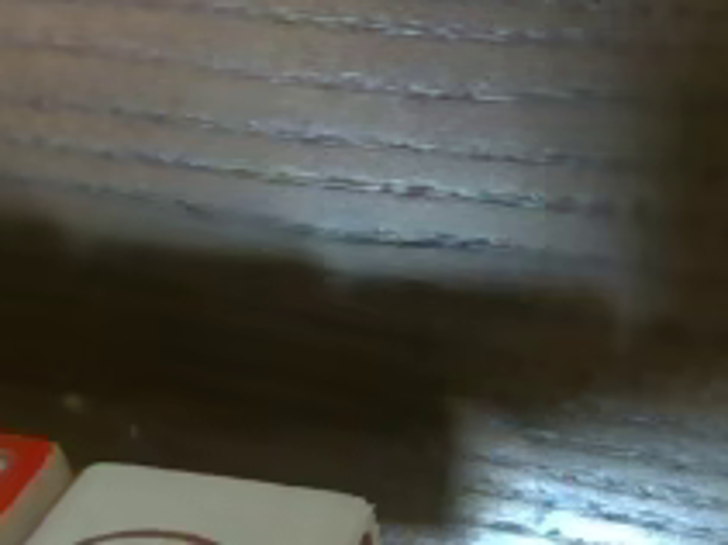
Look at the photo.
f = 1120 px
If I drew a straight line from point (188,350) to point (619,467), how long would it be?
A. 5.0 cm
B. 2.6 cm
Answer:
A
Need depth of point (619,467) from the camera.
A. 6.1 cm
B. 11.5 cm
C. 1.7 cm
D. 3.2 cm
Answer:
B
Say the depth of point (584,232).
A. 11.1 cm
B. 19.4 cm
Answer:
A
Estimate depth: point (712,291).
A. 31.5 cm
B. 10.9 cm
C. 6.4 cm
D. 18.5 cm
Answer:
B
I want to know how far point (709,198) is from the camera.
A. 10.7 cm
B. 23.4 cm
Answer:
A
What distance separates point (188,350) from the camera?
A. 6.0 cm
B. 12.8 cm
Answer:
B
How far is point (426,263) from me, looking through this camera?
A. 11.7 cm
B. 6.9 cm
Answer:
A
